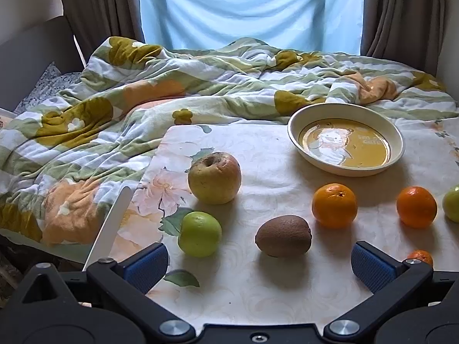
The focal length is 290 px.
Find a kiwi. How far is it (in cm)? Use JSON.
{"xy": [283, 236], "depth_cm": 30.1}
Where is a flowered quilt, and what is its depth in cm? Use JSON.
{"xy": [46, 182], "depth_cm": 68.6}
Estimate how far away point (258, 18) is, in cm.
142.4
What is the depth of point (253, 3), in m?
1.367
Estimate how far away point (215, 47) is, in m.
1.542
